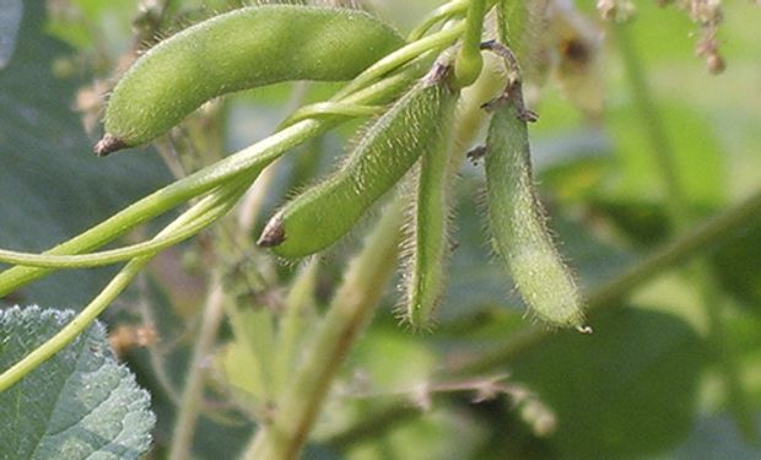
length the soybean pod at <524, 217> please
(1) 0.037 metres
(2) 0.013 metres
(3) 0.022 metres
1
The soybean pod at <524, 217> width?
0.009 metres
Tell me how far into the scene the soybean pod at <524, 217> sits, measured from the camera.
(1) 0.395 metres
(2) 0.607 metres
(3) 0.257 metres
1
